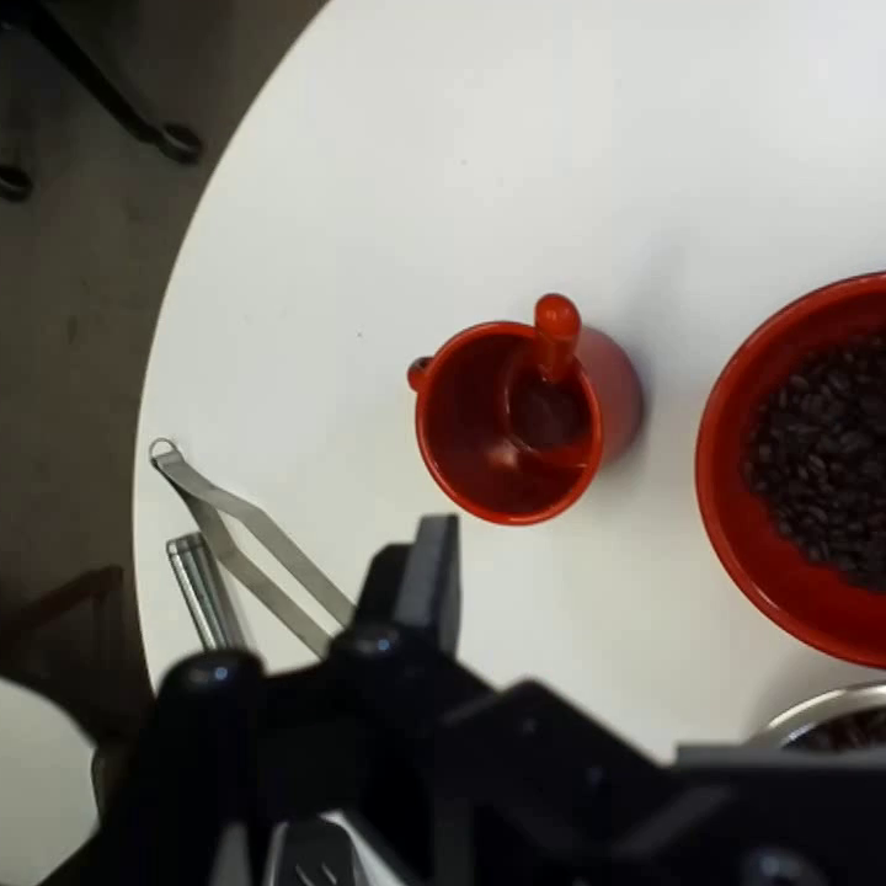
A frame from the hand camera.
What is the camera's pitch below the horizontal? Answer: Approximately 57°.
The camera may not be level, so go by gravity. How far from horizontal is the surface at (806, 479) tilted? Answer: Approximately 6°.
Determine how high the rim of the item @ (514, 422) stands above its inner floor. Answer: Approximately 8.1 cm.
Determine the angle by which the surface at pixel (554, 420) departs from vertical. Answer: Approximately 78°.
